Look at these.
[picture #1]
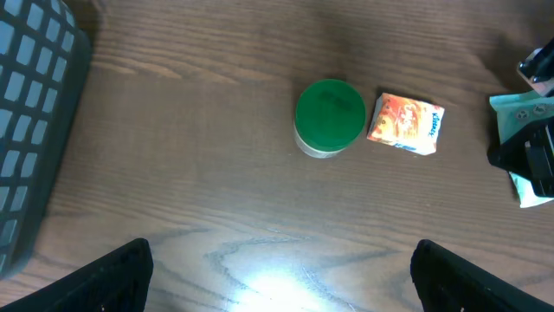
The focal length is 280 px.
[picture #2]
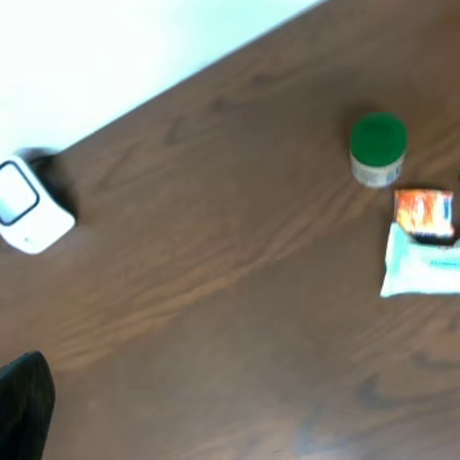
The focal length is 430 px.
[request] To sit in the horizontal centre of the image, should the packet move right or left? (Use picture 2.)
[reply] left
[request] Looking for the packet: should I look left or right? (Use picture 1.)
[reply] right
